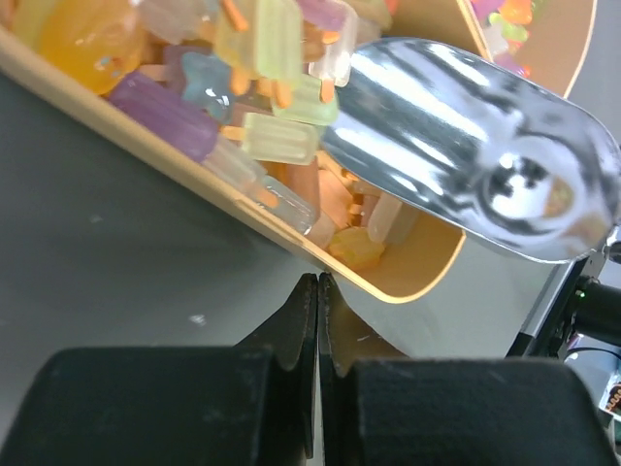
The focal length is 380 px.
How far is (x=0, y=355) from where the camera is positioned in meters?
0.105

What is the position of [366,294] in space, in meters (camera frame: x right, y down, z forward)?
(0.028, 0.033, 0.206)

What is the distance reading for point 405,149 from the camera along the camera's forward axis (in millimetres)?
137

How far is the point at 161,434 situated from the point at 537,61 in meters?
0.251

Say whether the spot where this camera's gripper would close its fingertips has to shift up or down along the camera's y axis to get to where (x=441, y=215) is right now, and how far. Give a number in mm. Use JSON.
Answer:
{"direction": "up", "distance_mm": 26}

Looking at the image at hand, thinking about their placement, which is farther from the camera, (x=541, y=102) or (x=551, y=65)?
(x=551, y=65)

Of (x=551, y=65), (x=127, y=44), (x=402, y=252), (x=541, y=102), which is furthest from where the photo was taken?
(x=551, y=65)

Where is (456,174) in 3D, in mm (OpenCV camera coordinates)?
(52, -22, 140)

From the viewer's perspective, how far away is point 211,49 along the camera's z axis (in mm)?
113

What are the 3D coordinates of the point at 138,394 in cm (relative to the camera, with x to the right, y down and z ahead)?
(-1.5, 1.4, 3.2)

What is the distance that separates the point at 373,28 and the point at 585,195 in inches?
3.85

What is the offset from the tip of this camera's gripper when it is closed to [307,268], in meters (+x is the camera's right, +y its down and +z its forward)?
(-0.005, -0.003, 0.023)

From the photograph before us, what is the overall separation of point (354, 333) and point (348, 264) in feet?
0.250

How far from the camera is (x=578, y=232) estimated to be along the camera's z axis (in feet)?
0.448

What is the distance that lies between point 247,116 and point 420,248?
0.098m

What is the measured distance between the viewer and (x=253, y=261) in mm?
153

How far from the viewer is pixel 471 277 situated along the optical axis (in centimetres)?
28.3

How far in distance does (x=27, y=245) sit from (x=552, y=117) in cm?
17.3

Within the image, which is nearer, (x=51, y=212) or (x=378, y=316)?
(x=51, y=212)

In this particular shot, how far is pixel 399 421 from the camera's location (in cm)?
3.0

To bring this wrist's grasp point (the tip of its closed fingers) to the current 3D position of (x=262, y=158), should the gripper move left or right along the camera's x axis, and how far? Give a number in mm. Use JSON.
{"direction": "left", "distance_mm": 18}

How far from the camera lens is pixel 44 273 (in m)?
0.107

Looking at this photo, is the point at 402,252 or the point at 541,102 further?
the point at 402,252

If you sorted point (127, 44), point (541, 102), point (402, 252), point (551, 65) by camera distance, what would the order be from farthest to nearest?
point (551, 65)
point (402, 252)
point (541, 102)
point (127, 44)

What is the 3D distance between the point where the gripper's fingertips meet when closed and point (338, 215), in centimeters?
3.1

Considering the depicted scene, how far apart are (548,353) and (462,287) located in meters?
0.241

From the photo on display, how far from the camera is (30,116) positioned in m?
0.097
